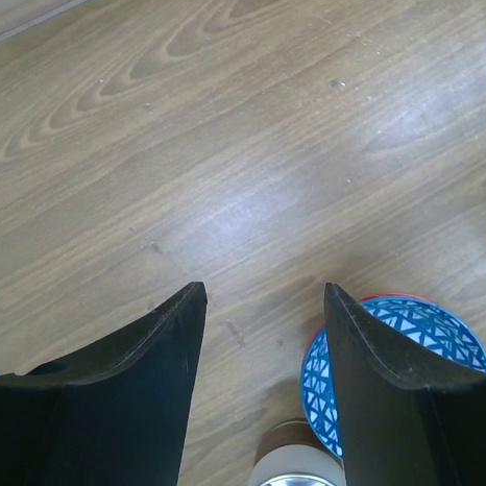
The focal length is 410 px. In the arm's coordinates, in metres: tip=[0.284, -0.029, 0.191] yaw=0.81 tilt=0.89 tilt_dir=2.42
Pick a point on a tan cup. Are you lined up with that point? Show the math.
Tan cup: pixel (294, 459)
Going straight down, the gripper lands at: (283, 268)
Error right in the image ~ 0.009 m
Error up in the image ~ -0.121 m
Image right, in the arm's axes = (cos(yaw), sin(yaw)) = (cos(0.81), sin(0.81)) = (0.689, 0.724)
Image up, in the arm's axes = (-sin(yaw), cos(yaw)) = (-0.724, 0.689)
Move = error right * image right + error up * image up = 0.009 * (0.689, 0.724) + (-0.121) * (-0.724, 0.689) = (0.094, -0.077) m
Goal = tip + move = (0.284, -0.029) + (0.094, -0.077) = (0.378, -0.106) m
Length of the move = sqrt(0.094**2 + (-0.077)**2) = 0.122 m
Lined up (within 0.02 m)? 0.122 >= 0.02, so no
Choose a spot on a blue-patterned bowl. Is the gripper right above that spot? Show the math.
Blue-patterned bowl: pixel (418, 323)
Going straight down, the gripper lands at: (283, 268)
Error right in the image ~ 0.086 m
Error up in the image ~ -0.030 m
Image right, in the arm's axes = (cos(yaw), sin(yaw)) = (cos(0.81), sin(0.81)) = (0.689, 0.724)
Image up, in the arm's axes = (-sin(yaw), cos(yaw)) = (-0.724, 0.689)
Move = error right * image right + error up * image up = 0.086 * (0.689, 0.724) + (-0.030) * (-0.724, 0.689) = (0.081, 0.042) m
Goal = tip + move = (0.284, -0.029) + (0.081, 0.042) = (0.365, 0.013) m
Length of the move = sqrt(0.081**2 + 0.042**2) = 0.091 m
Lined up (within 0.02 m)? 0.091 >= 0.02, so no
